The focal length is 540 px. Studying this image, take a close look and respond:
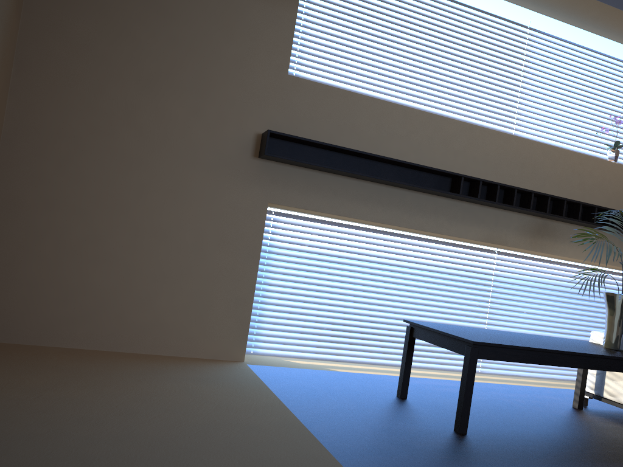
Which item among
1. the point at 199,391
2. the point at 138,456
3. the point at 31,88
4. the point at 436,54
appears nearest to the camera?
the point at 138,456

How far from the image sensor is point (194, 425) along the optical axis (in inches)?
113

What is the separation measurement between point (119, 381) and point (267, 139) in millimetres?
2201

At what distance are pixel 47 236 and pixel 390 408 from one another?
2.88 m

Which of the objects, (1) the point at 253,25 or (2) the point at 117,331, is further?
(1) the point at 253,25

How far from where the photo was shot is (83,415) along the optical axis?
277cm

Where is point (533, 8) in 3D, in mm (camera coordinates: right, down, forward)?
(2519, -2715, 6110)

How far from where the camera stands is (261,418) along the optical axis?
3.15 meters

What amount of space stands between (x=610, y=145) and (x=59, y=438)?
6.53m

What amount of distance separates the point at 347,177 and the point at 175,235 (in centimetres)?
162

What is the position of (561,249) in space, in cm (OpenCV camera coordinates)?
(269, 1, 580)

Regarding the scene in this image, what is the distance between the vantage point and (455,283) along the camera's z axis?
5803mm

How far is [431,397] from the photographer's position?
14.4 ft

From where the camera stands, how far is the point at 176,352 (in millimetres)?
4476

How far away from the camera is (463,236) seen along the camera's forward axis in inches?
212

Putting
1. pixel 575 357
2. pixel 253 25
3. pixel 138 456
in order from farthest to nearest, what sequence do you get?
pixel 253 25 > pixel 575 357 > pixel 138 456

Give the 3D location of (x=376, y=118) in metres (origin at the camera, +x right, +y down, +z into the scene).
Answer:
(0.61, -1.21, 5.02)

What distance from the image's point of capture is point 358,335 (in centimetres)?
543

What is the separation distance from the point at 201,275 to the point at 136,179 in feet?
3.10

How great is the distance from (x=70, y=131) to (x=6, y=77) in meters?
0.55

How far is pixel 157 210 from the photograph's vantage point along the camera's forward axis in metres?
4.39

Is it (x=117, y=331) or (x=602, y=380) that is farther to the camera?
(x=602, y=380)

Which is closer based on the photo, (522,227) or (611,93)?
(522,227)
